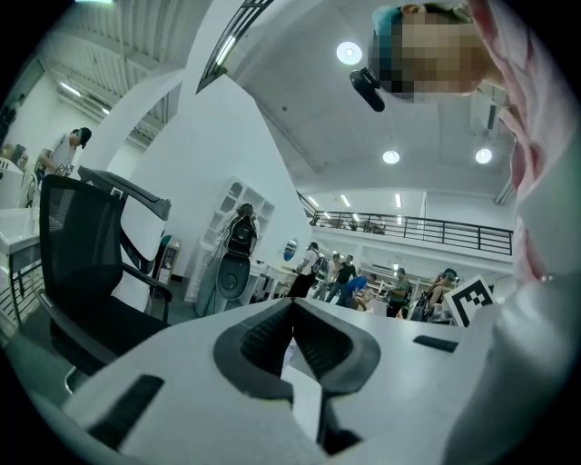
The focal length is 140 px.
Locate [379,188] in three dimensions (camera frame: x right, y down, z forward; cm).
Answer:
(406.3, -193.8, 543.4)

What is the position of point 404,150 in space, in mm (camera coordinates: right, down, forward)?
(4111, -2897, 3610)

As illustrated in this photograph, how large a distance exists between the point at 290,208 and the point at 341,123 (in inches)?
153.55

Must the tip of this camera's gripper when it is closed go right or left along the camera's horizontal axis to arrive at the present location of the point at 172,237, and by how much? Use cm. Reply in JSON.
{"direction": "left", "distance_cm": 162.9}

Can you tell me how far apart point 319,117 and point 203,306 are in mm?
6142

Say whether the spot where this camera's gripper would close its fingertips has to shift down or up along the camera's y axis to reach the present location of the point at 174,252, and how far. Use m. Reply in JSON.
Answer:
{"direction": "down", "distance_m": 0.181}

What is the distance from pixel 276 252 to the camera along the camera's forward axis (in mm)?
3020

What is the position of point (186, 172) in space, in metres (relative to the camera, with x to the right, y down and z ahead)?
(-1.494, -0.853, 1.612)

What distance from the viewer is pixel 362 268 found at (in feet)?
16.753

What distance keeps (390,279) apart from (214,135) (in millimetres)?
7329

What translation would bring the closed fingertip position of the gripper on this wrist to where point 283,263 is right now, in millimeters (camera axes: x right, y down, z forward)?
(-155, 743, 3127)

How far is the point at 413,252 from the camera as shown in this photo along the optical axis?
10.647 feet

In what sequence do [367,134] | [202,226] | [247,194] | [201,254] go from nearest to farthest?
[201,254] → [202,226] → [247,194] → [367,134]

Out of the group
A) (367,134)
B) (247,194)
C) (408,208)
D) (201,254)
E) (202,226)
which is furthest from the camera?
(408,208)

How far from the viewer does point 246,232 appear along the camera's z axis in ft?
4.396

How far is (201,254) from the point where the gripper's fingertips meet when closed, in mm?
1758

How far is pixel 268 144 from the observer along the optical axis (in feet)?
8.146

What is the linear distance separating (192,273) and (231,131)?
7.584 feet

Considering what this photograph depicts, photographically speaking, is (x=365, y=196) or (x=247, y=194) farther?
(x=365, y=196)

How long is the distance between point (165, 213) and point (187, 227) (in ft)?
3.854

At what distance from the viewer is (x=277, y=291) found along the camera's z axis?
2732mm

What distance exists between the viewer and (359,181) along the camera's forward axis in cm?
588.8

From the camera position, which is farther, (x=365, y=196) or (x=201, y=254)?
(x=365, y=196)

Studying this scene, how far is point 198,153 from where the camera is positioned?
1.670 m

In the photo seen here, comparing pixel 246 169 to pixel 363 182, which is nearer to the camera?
pixel 246 169

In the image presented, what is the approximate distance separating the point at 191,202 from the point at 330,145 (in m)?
5.671

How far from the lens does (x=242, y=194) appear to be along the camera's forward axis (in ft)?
6.855
